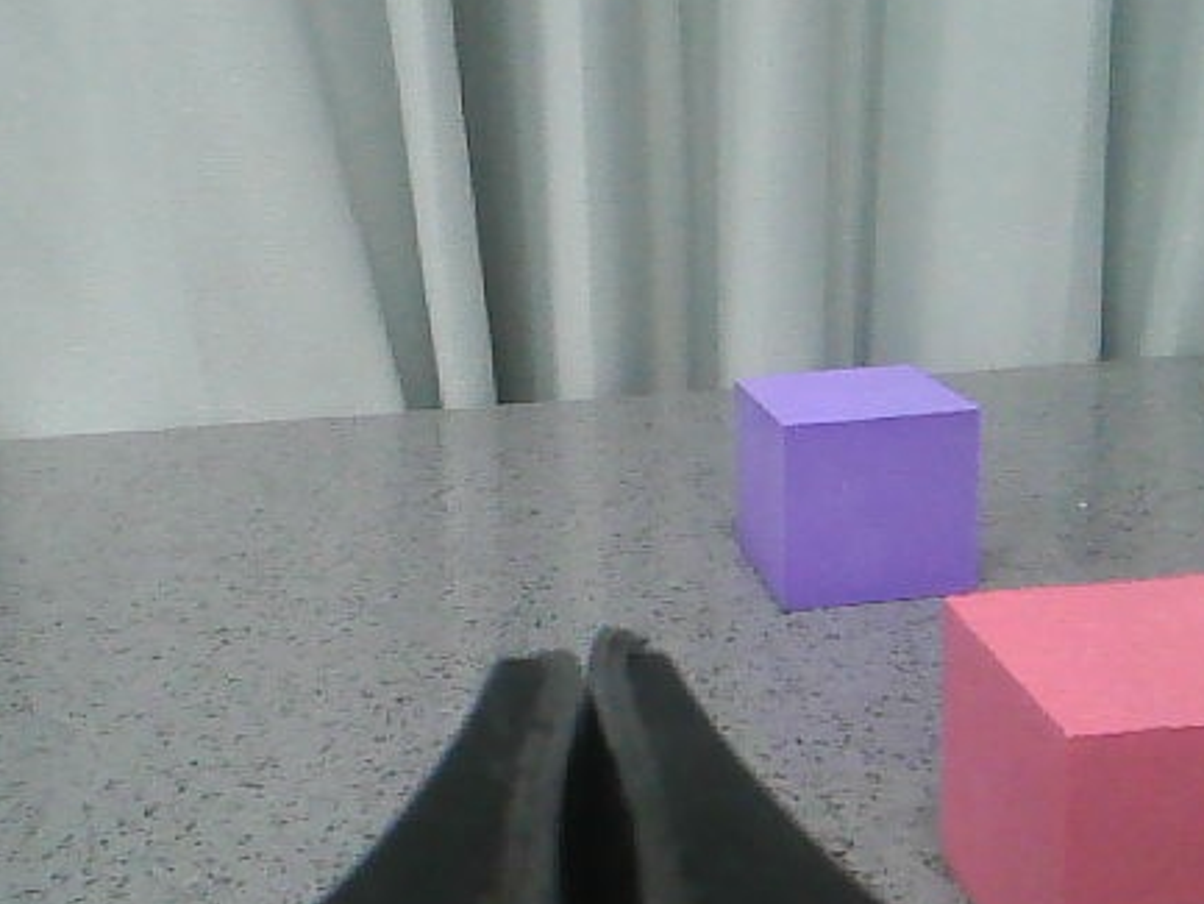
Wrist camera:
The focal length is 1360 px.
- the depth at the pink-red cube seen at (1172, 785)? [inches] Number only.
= 9.0
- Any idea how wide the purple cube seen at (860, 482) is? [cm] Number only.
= 7.9
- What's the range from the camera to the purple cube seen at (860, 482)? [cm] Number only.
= 40.8
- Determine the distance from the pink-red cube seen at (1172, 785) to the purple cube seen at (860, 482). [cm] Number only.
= 18.6
